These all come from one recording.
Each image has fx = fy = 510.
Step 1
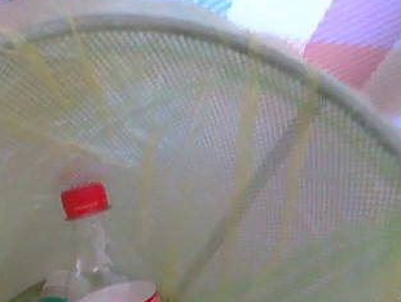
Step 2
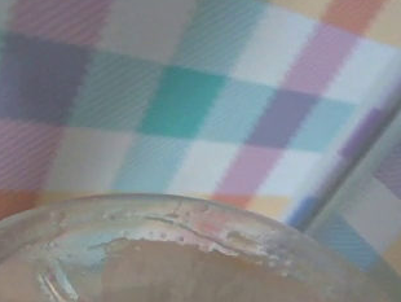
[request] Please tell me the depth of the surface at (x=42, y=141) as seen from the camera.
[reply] ~516mm
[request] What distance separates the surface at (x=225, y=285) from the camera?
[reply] ~94mm
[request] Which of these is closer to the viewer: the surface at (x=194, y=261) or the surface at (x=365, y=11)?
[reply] the surface at (x=194, y=261)
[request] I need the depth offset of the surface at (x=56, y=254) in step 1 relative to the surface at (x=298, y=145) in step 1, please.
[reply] ~105mm
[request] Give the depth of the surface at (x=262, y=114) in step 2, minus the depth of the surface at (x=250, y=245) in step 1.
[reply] 328mm
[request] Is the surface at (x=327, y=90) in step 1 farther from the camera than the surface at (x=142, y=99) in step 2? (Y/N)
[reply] N
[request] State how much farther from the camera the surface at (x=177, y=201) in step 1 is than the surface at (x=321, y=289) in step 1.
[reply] ~52mm
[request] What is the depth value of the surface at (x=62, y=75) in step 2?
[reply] ~483mm
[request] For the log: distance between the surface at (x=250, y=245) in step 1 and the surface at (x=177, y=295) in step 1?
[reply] ~120mm
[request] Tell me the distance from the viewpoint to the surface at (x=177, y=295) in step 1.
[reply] ~438mm
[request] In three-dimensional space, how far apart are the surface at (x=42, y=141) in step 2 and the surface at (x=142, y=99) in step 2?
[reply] ~118mm
